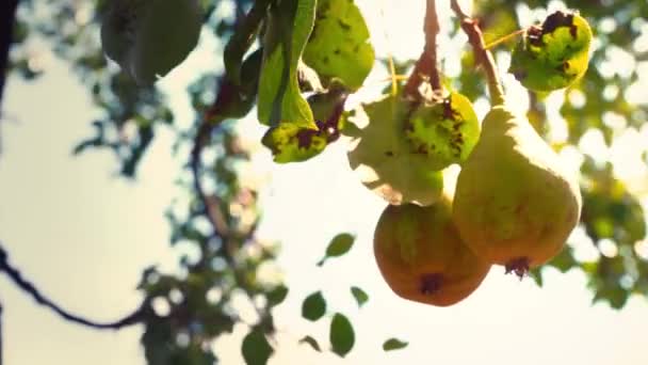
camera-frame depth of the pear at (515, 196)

Approximately 62.8 cm.

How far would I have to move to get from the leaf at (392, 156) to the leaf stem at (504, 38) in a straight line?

About 9.3 cm.

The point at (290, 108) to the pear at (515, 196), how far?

They're about 13.5 cm apart.

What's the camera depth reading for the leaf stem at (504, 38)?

It's 69.9 cm away.

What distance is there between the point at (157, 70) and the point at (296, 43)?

Straight line: 9.7 cm.

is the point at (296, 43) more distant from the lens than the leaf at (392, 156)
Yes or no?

No

